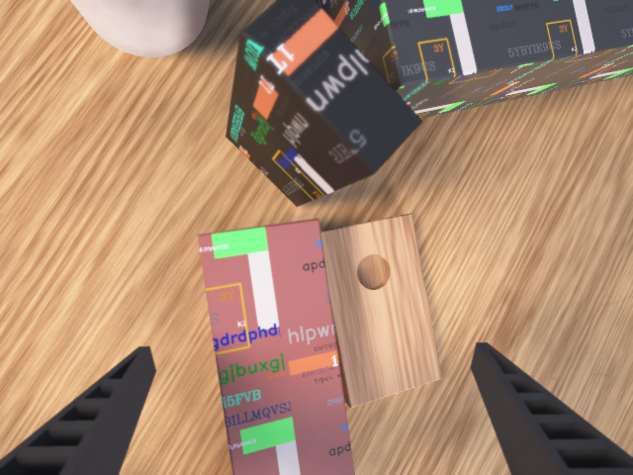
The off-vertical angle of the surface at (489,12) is 90 degrees.
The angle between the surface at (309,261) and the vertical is 90 degrees.
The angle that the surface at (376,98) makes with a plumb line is 90 degrees.
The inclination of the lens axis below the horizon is 75 degrees.
